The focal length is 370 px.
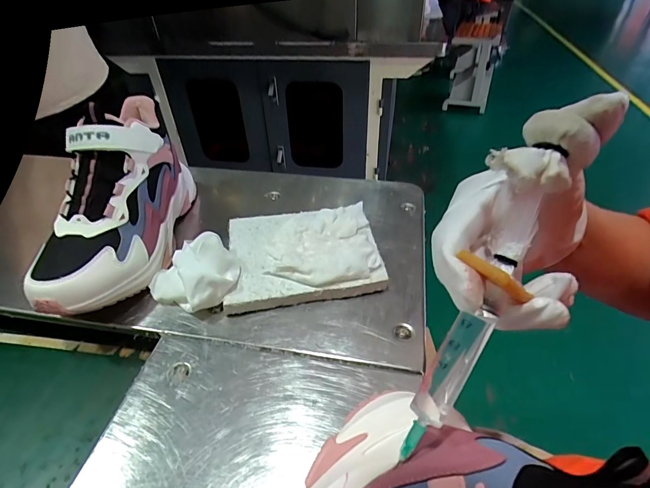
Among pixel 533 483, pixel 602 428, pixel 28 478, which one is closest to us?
pixel 533 483

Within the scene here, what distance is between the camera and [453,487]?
6.14 inches

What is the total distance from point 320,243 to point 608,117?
273 mm

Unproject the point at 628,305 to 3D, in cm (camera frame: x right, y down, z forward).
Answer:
(26.3, 5.3, 32.4)

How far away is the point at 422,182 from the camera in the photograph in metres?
2.211

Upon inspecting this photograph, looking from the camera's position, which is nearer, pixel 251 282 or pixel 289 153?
pixel 251 282

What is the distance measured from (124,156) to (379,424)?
34.7 centimetres

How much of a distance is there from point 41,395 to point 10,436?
1.43 inches

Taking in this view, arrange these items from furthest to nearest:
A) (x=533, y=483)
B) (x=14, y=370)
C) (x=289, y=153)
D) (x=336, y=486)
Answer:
(x=289, y=153)
(x=14, y=370)
(x=336, y=486)
(x=533, y=483)

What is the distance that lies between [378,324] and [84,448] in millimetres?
265

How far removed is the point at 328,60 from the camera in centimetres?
145.8

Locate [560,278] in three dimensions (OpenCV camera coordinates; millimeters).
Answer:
(123, 18, 195)

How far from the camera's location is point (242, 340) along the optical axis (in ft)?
1.097

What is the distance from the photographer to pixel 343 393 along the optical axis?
0.969 ft

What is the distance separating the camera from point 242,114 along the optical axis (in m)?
1.535

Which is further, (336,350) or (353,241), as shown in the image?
(353,241)

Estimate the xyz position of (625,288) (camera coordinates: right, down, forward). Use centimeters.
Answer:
(24.3, 3.6, 30.2)

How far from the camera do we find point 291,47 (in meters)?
1.431

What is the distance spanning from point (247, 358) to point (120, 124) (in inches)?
10.68

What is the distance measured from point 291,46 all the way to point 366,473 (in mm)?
1527

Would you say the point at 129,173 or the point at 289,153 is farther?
the point at 289,153

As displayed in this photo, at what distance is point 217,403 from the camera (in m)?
0.290

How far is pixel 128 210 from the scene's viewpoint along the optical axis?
373mm
